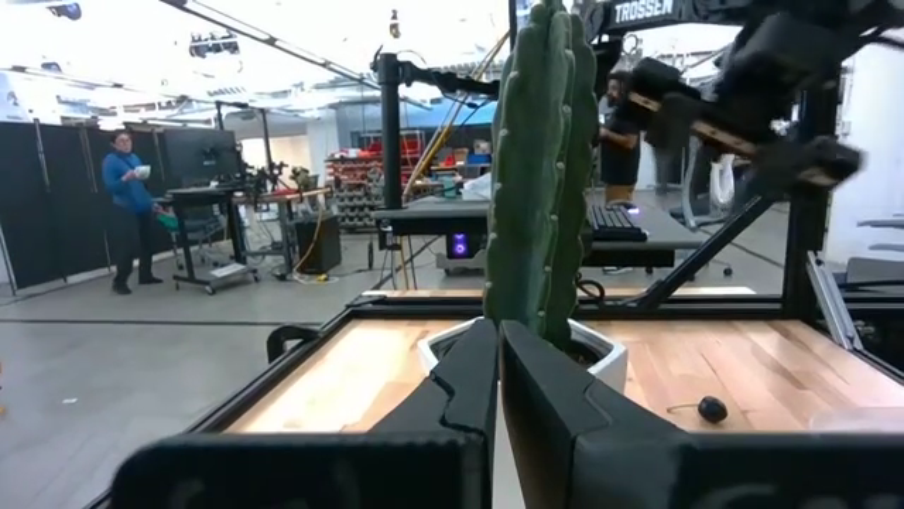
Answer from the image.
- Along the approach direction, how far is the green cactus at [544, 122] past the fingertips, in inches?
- 7.4 inches
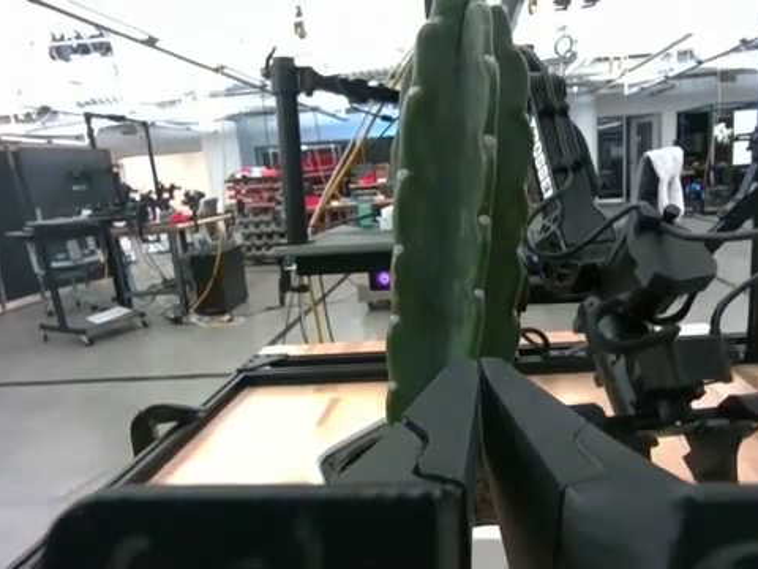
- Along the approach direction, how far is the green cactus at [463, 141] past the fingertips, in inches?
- 4.2 inches
